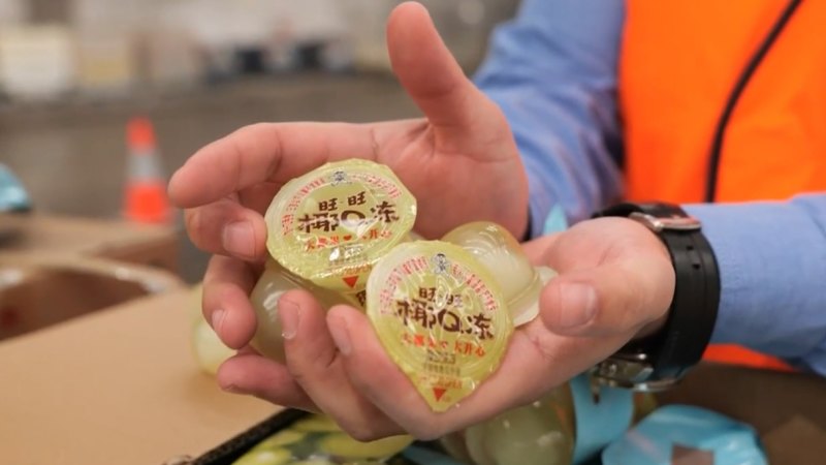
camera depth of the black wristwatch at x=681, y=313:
54.1 centimeters
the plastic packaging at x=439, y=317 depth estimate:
49.2 centimeters
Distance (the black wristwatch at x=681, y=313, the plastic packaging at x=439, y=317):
10.7 centimeters
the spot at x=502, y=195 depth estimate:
60.6 centimeters
